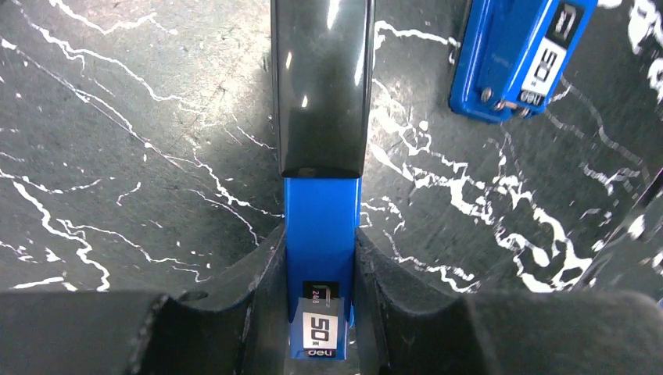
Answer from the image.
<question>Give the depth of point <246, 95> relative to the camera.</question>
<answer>147 mm.</answer>
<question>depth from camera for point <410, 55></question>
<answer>161 mm.</answer>
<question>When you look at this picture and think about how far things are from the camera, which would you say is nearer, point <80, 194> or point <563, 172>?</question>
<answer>Point <80, 194>.</answer>
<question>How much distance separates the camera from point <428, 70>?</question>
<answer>165 mm.</answer>
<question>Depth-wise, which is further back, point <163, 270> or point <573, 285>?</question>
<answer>Point <573, 285>.</answer>
